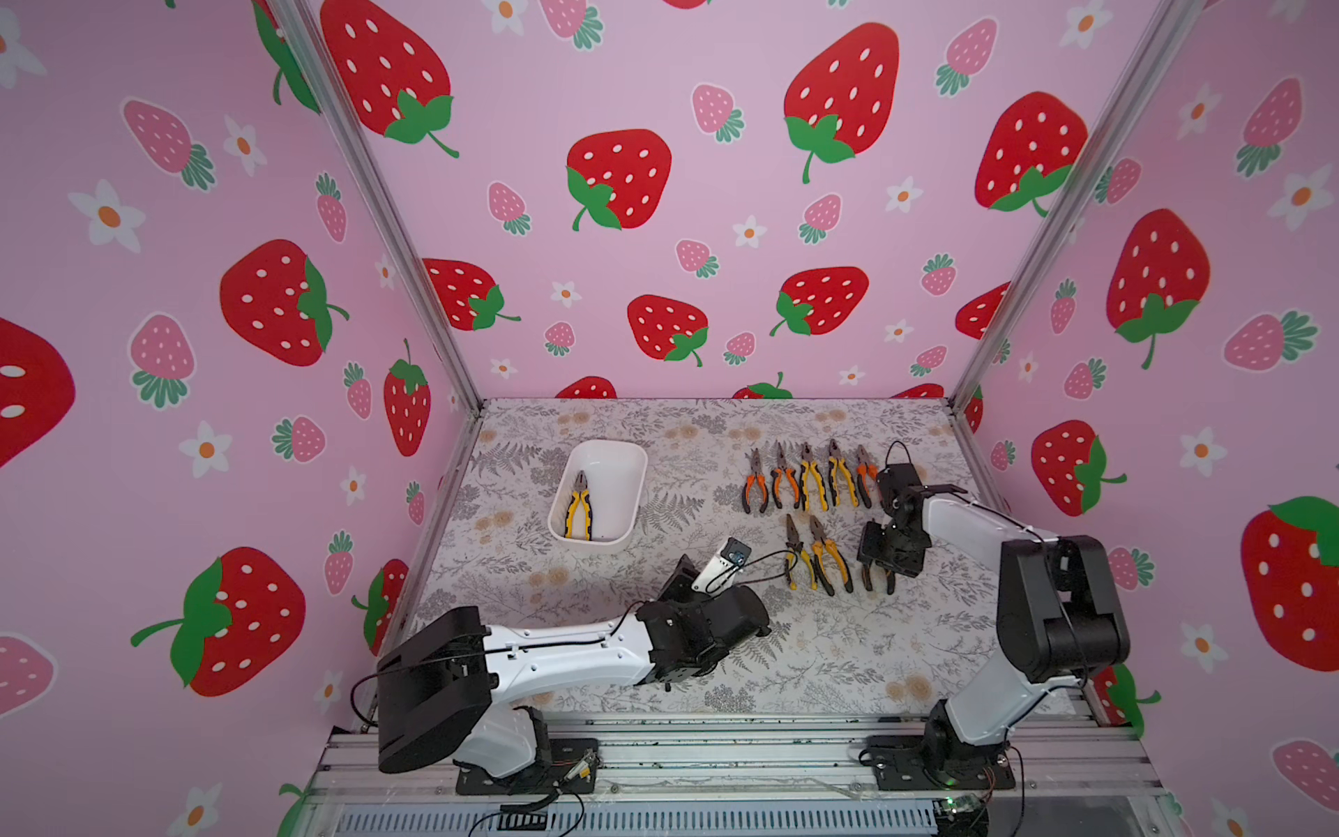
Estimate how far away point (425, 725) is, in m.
0.42
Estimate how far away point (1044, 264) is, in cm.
95.8
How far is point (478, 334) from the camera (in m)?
1.11
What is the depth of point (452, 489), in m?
1.12
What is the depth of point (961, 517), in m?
0.62
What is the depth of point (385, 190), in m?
0.87
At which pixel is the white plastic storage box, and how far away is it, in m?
(615, 471), 1.091 m
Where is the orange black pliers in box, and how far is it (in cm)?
(775, 475), 108.8 cm
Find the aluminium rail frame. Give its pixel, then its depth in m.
(710, 778), 0.746 m
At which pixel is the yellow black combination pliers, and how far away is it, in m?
(581, 494), 1.048 m
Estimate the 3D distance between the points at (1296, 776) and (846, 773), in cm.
49.6
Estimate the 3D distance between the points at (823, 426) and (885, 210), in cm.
46.5
